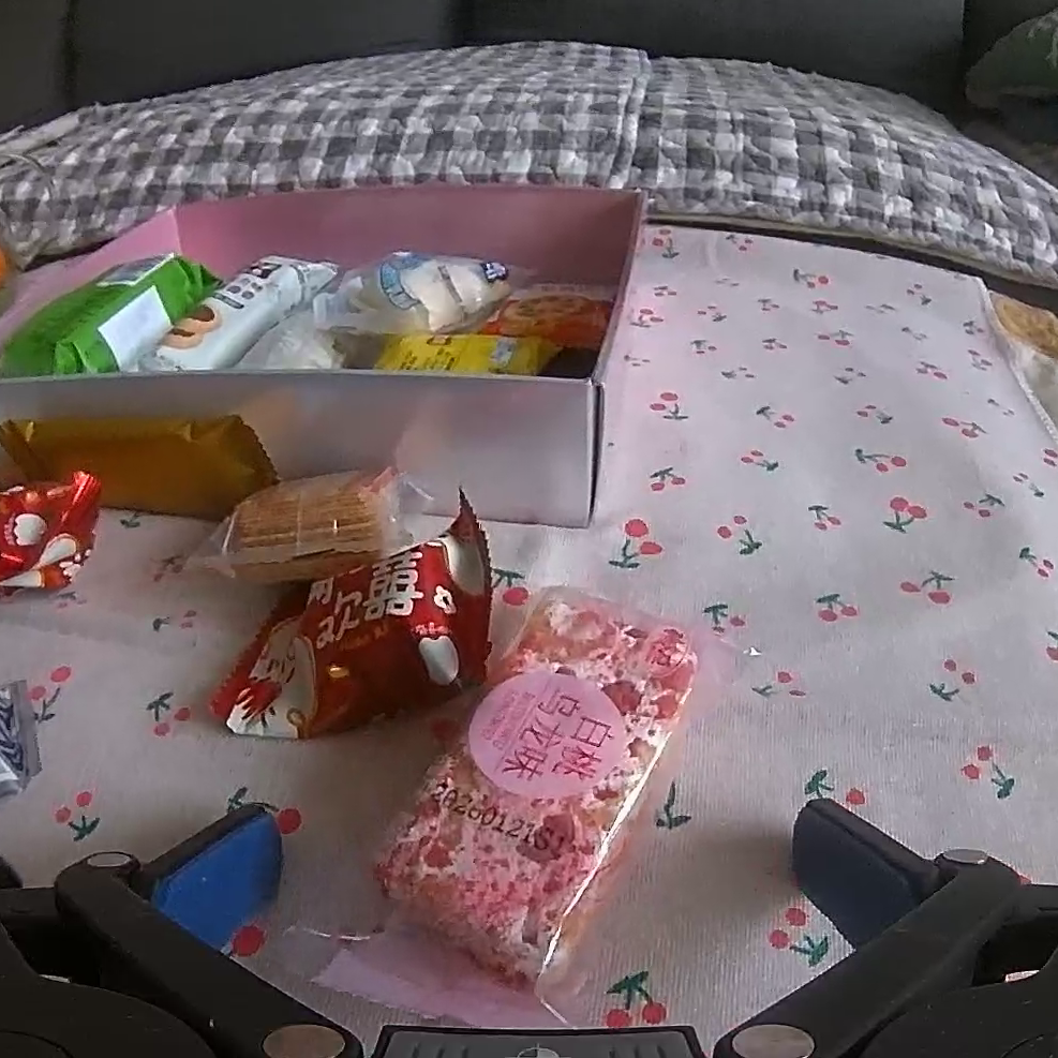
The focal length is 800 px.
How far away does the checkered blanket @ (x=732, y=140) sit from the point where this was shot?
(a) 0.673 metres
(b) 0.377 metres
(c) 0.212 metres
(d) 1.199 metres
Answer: (b)
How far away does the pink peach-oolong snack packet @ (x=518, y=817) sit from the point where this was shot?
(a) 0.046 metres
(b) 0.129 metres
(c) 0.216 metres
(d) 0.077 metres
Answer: (b)
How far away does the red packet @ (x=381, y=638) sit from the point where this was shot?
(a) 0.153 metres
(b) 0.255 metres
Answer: (a)
